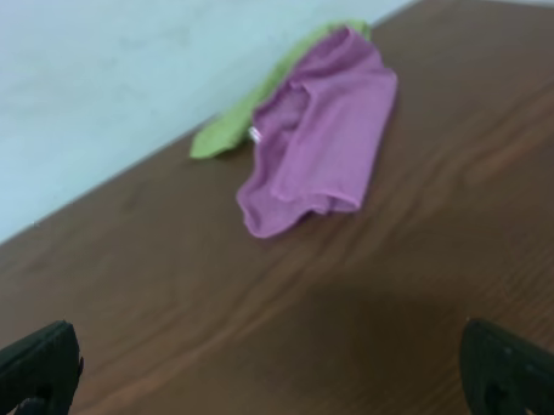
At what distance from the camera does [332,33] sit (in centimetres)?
47.8

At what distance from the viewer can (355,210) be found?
349 millimetres

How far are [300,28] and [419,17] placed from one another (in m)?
0.172

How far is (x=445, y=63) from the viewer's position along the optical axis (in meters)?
0.464

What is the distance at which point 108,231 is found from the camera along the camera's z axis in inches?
18.09

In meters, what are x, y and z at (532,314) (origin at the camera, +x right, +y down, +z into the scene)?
(0.154, 0.065, 0.241)

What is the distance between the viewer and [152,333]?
33.0 cm

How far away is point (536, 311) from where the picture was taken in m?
0.242

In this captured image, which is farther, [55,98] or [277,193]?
[55,98]

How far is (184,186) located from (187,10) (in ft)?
0.754

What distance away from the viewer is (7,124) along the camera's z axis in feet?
1.583

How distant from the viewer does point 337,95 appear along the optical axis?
0.430 m

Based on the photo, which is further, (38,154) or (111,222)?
(38,154)

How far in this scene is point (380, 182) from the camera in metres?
0.363

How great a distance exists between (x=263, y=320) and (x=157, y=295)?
0.378 ft

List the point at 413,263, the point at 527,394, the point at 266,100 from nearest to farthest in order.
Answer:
the point at 527,394
the point at 413,263
the point at 266,100

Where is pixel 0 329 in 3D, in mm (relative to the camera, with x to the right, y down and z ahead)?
(-292, 129, 402)

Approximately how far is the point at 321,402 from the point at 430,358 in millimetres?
72

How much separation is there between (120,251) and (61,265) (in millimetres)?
83

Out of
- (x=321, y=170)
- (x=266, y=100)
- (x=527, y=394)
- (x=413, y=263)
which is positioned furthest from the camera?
(x=266, y=100)

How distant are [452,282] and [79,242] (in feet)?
1.331

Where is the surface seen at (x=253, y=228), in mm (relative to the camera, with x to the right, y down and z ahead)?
(-22, 20, 367)
